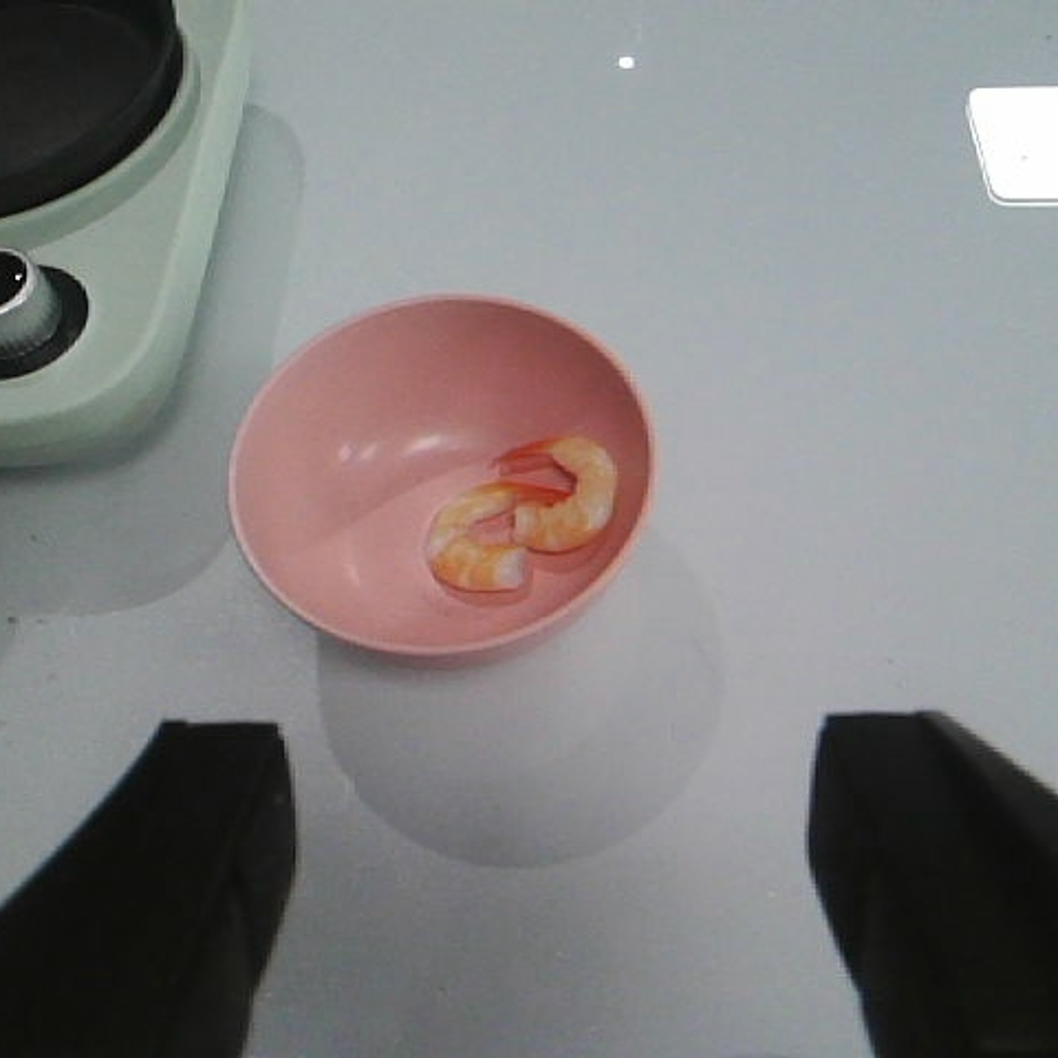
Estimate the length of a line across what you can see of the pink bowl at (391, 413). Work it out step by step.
Physical span ≈ 13.1 cm
Edges: (230, 477), (651, 477)
Apparent span = 651 - 230 = 421 px
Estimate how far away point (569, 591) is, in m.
0.357
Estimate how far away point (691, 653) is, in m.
0.364
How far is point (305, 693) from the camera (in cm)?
36.2
